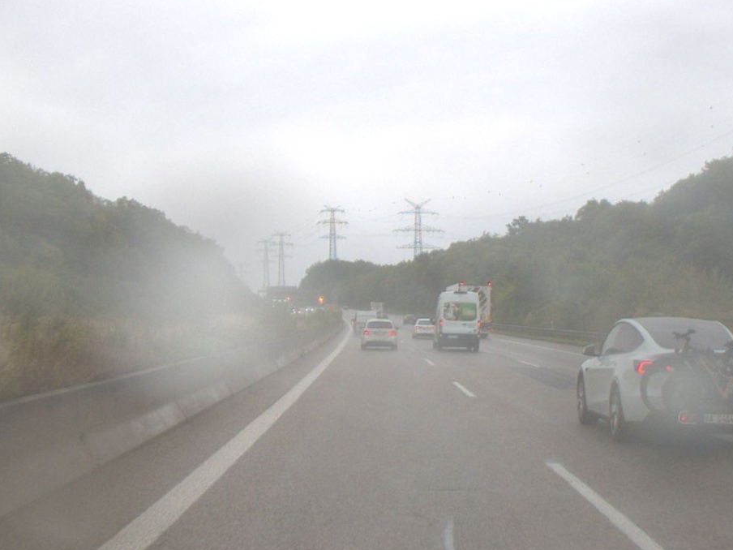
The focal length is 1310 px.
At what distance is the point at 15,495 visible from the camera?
1001cm

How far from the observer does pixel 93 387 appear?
1349cm

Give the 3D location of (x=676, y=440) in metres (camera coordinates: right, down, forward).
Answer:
(3.56, 1.80, 14.85)

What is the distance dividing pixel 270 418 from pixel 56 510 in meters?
9.97

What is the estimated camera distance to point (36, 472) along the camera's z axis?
1068 cm

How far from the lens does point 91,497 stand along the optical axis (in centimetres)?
1125

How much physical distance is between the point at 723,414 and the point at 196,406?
8.42 m

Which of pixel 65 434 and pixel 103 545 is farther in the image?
pixel 65 434

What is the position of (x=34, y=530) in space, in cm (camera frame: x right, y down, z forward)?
(-237, 174, 942)

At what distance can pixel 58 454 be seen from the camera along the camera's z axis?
11.7 m

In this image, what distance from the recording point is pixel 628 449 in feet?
49.6

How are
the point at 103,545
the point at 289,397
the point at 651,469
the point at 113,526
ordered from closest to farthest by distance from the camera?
the point at 103,545, the point at 113,526, the point at 651,469, the point at 289,397

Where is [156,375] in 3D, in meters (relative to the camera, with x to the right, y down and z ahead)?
(-2.70, 1.23, 16.91)

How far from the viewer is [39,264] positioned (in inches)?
569

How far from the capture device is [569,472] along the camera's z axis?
13.6 m

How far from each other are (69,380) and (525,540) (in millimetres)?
5610

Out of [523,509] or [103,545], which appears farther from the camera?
[523,509]

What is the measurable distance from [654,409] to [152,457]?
19.1 ft

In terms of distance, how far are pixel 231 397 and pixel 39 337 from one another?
9.76 m

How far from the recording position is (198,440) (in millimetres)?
16670

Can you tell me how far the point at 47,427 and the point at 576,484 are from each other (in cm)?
500

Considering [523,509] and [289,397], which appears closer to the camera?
[523,509]

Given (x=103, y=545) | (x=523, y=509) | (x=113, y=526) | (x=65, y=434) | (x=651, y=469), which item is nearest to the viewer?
(x=103, y=545)
